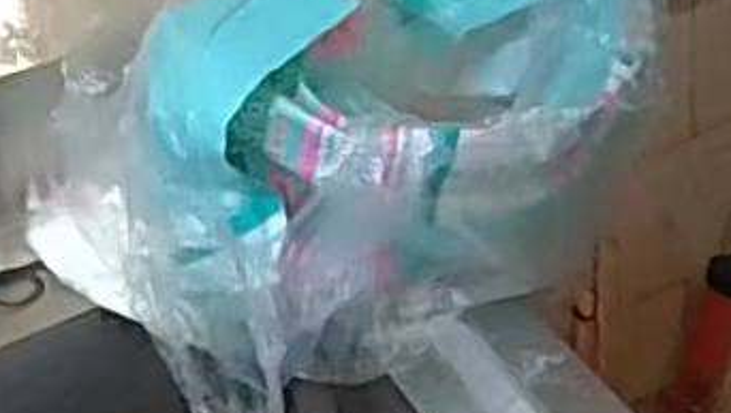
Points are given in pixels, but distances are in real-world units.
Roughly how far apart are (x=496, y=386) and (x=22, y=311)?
0.26 metres

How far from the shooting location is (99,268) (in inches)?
24.88

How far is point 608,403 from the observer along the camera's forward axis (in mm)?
526

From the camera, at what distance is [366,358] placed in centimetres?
59.3

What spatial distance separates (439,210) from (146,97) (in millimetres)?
137

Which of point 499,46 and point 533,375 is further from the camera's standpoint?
point 499,46

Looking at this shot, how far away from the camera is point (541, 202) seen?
572 millimetres

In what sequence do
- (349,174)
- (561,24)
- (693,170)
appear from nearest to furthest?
(349,174) → (561,24) → (693,170)

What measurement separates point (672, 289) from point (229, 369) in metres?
0.57

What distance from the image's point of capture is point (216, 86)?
0.53 metres

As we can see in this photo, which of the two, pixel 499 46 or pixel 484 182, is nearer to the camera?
pixel 484 182

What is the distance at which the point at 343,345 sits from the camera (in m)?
0.60

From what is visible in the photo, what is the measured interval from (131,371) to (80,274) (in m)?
0.06

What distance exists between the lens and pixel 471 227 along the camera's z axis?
0.56 metres

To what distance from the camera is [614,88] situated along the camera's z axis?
543 millimetres

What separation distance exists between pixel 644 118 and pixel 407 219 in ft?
0.41

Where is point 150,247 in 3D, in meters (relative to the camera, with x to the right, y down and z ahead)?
(-0.099, 0.019, 0.589)

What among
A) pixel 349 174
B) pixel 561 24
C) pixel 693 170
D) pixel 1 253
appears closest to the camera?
pixel 349 174

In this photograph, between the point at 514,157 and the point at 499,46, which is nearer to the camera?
the point at 514,157

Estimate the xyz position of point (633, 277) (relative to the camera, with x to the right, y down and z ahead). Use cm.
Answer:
(22.8, 6.0, 104.0)

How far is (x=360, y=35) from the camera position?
25.16 inches

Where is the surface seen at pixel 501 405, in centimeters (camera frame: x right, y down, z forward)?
(6.0, 8.8, 54.4)

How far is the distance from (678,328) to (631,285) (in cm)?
6.2
